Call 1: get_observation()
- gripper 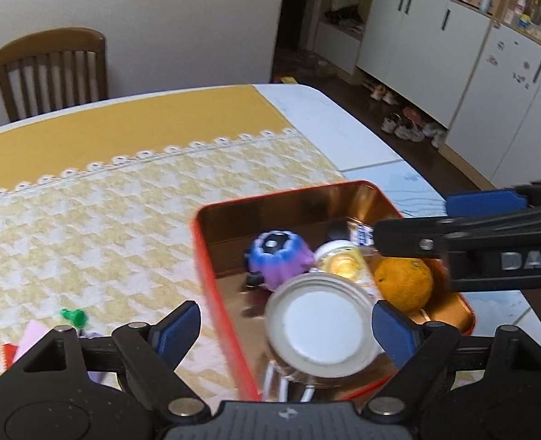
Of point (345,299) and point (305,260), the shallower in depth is point (345,299).
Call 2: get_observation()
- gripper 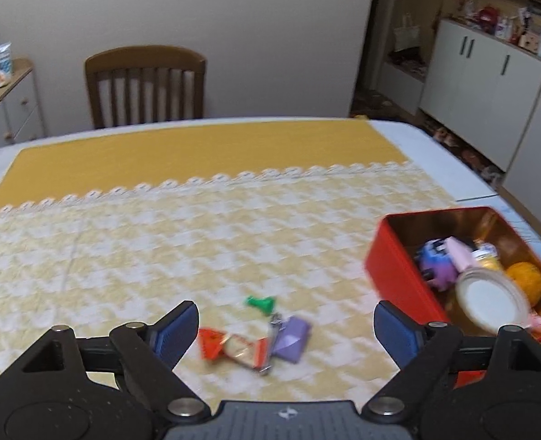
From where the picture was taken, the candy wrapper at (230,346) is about 0.252m away.
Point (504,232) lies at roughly 0.347m from the camera.
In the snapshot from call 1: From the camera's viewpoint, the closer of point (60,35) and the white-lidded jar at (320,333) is the white-lidded jar at (320,333).
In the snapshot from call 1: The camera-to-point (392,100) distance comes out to 2.335m.
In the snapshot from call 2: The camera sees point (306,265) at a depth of 0.352m.
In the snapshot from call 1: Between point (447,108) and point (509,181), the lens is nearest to point (509,181).
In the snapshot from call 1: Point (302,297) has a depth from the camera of 0.219m.
